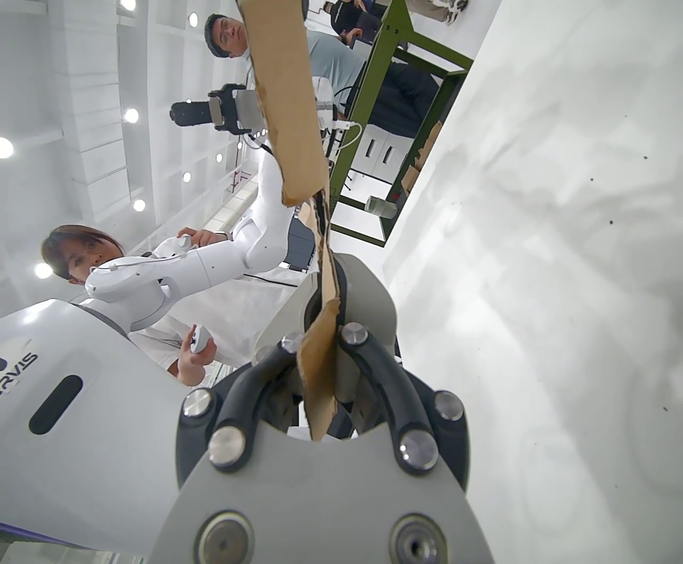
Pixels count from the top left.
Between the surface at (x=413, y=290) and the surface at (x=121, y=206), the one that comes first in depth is the surface at (x=413, y=290).
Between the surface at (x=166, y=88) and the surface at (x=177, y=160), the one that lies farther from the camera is the surface at (x=177, y=160).
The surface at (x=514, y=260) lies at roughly 262mm from the camera.
